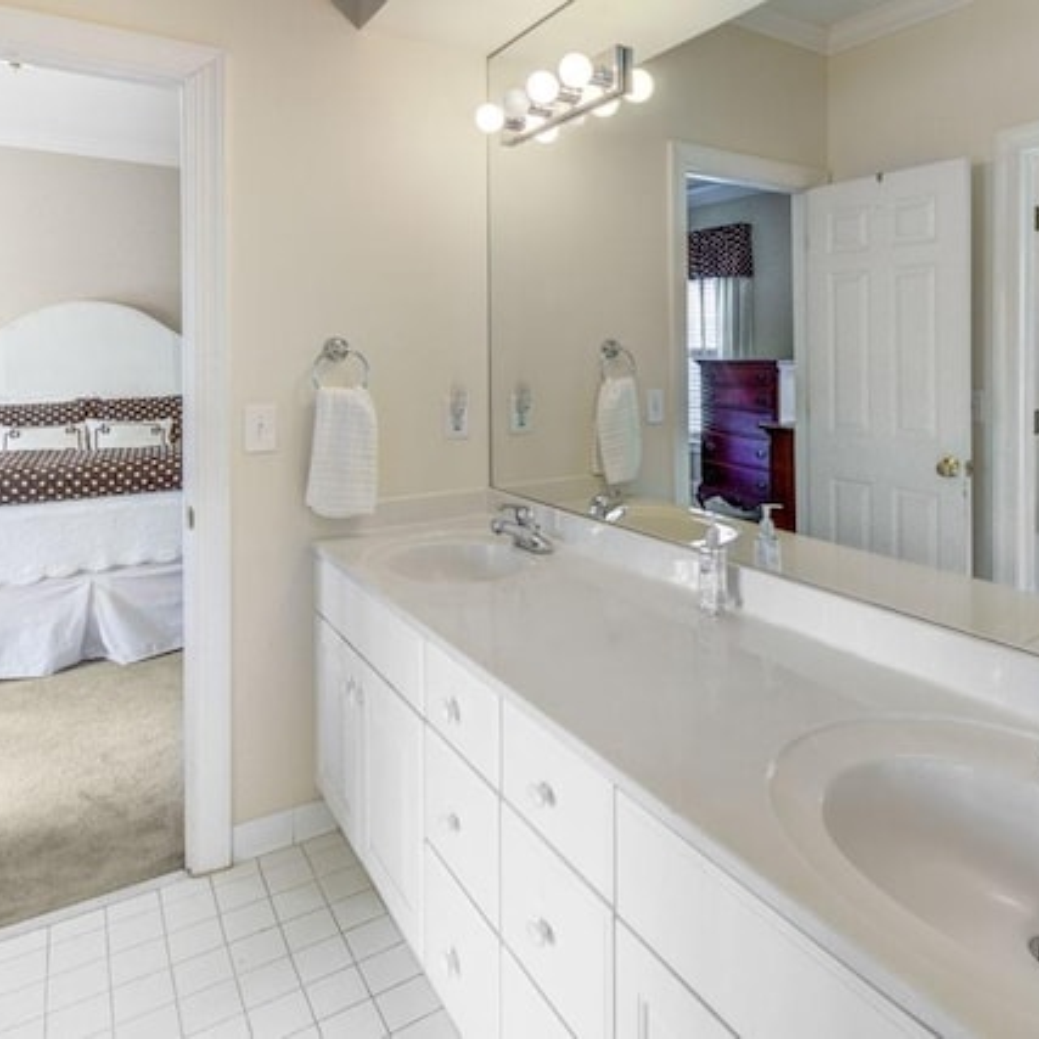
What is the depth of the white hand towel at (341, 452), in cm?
228.3
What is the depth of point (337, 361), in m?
2.31
